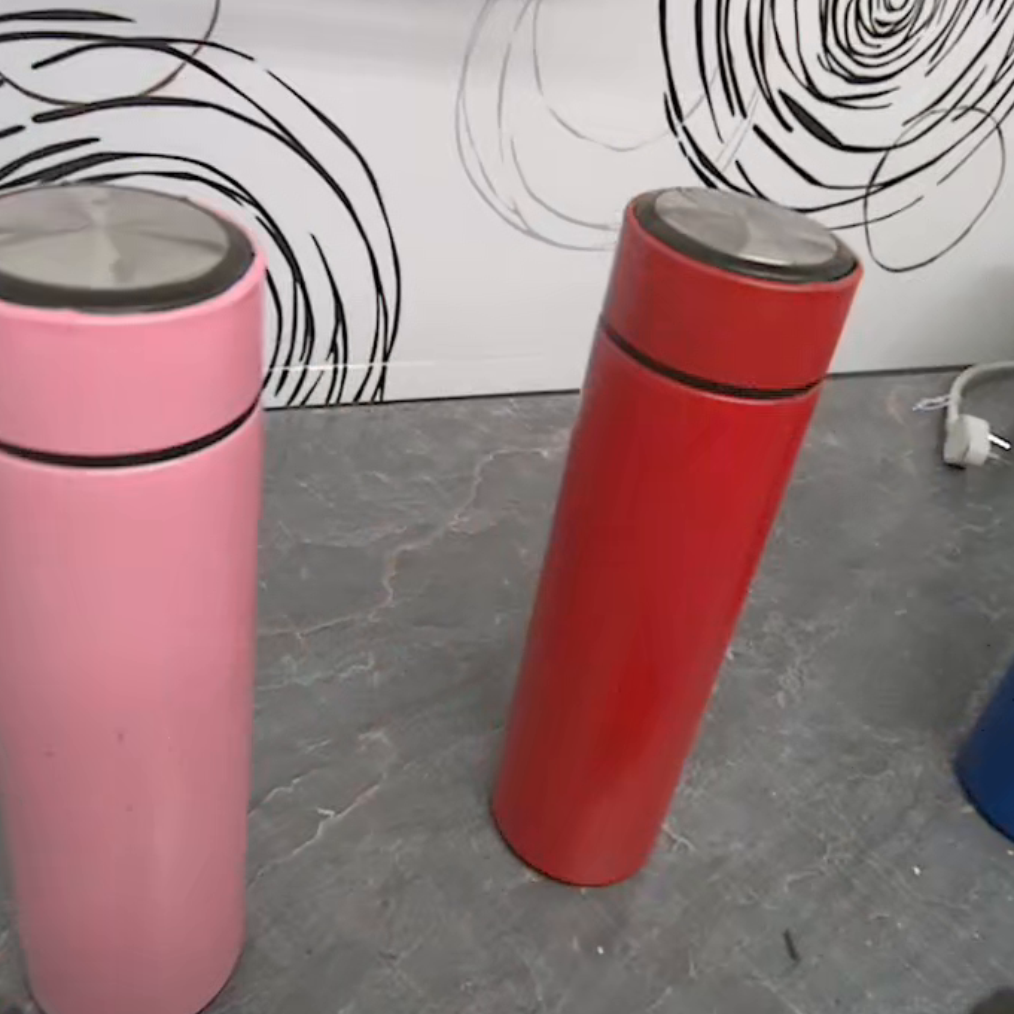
<question>Wedging a spacer between the red thermos at (x=661, y=559) and the pink thermos at (x=118, y=651), should it be placed just right or left of the red thermos at (x=661, y=559) in the image?</question>
<answer>left</answer>
<question>Poking the pink thermos at (x=118, y=651) so it drifts toward the red thermos at (x=661, y=559): right or left side, as the camera sees it?</question>
<answer>left</answer>
